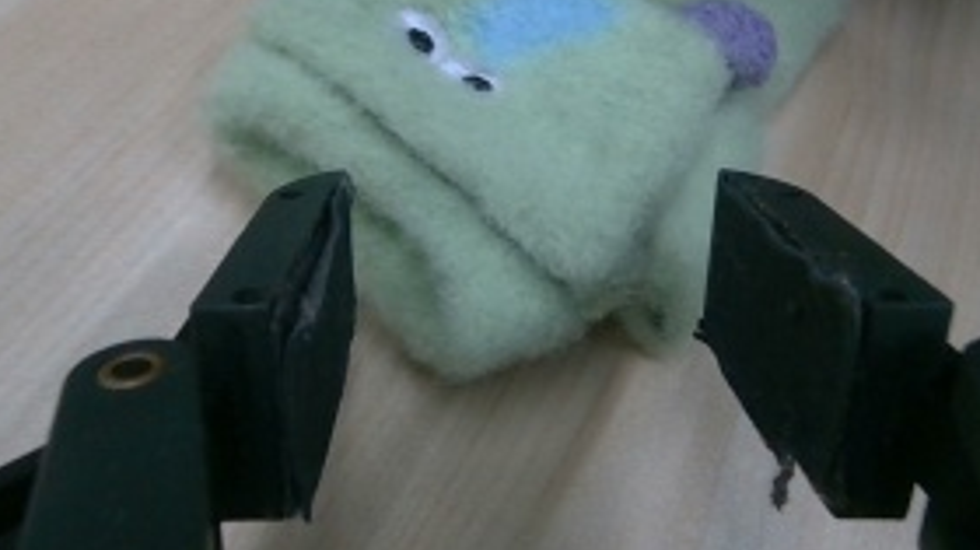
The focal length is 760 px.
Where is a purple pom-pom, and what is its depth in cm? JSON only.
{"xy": [733, 22], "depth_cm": 13.4}
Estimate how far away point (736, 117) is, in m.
0.133
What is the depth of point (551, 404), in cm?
11.5
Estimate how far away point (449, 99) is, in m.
0.113
